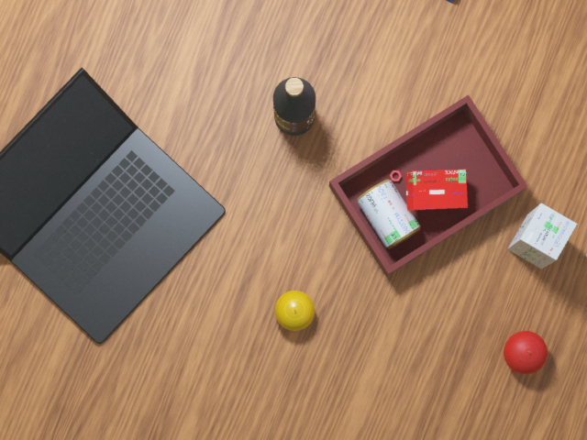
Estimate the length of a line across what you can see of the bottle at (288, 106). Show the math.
True size ≈ 7.3 cm
Opposite edges: (273, 106), (315, 106)
Size in the image = 315 − 273 = 42 px
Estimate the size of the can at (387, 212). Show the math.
True size ≈ 11.0 cm
Opposite edges: (372, 188), (404, 239)
Size in the image = √((404 − 372)² + (239 − 188)²) = 60 px
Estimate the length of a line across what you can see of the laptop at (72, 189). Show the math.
True size ≈ 38.8 cm
Opposite edges: (15, 135), (164, 276)
Size in the image = √((164 − 15)² + (276 − 135)²) = 205 px
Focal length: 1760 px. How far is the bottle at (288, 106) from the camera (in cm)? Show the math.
Depth = focal length × true size ÷ size in the image = 1760 × 7.3 ÷ 42 = 305.9 cm
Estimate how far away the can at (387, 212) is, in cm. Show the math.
Depth = focal length × true size ÷ size in the image = 1760 × 11.0 ÷ 60 = 322.7 cm
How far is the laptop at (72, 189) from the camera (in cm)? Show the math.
Depth = focal length × true size ÷ size in the image = 1760 × 38.8 ÷ 205 = 333.1 cm
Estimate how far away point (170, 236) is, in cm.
324.7
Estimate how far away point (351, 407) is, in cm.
322.5
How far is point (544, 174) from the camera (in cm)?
327.1
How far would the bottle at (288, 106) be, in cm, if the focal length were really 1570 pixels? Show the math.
Depth = focal length × true size ÷ size in the image = 1570 × 7.3 ÷ 42 = 272.9 cm
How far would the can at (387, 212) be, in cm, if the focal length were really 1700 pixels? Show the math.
Depth = focal length × true size ÷ size in the image = 1700 × 11.0 ÷ 60 = 311.7 cm
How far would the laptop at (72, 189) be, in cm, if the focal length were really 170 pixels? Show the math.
Depth = focal length × true size ÷ size in the image = 170 × 38.8 ÷ 205 = 32.2 cm
